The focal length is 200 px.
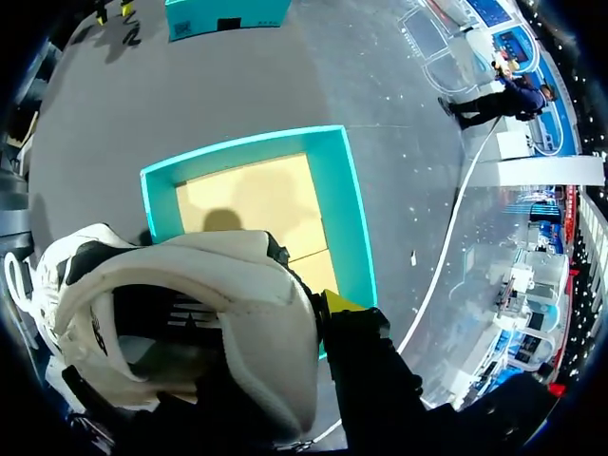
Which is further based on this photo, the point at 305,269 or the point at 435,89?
the point at 435,89

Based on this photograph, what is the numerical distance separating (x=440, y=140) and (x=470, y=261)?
1.890ft

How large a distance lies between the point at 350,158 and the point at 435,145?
497 mm

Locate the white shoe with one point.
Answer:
(191, 313)

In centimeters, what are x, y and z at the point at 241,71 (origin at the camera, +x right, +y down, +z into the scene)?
(-15.0, -33.1, 34.7)

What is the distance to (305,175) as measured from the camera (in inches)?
15.91

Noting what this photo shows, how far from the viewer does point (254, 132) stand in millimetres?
371

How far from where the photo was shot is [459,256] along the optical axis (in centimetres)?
65.3

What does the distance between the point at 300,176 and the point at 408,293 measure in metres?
0.481

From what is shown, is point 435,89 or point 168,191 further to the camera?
point 435,89

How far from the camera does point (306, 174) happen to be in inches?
15.93

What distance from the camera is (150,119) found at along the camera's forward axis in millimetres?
288

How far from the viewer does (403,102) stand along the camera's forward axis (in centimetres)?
51.0

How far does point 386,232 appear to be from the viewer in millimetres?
495

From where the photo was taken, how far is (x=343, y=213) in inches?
13.42

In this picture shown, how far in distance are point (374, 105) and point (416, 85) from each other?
286 mm

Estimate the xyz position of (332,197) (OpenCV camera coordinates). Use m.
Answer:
(0.044, -0.039, 0.359)

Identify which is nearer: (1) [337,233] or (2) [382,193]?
(1) [337,233]
